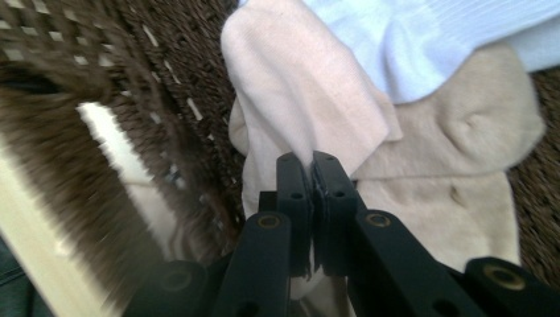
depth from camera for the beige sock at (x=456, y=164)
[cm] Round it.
14 cm from the camera.
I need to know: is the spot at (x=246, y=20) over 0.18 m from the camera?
no
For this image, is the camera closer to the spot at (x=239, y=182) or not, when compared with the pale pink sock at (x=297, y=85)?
no
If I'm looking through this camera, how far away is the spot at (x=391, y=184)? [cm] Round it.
Somewhere near 15 cm.
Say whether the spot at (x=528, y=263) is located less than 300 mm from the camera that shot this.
yes
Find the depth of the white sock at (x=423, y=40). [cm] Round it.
Depth: 14 cm.
